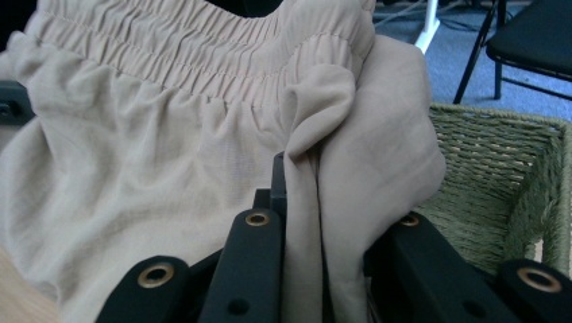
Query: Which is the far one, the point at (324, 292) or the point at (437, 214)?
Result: point at (437, 214)
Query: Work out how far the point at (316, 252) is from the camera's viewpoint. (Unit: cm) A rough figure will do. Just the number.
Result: 7
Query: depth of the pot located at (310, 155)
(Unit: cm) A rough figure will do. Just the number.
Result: No pot visible
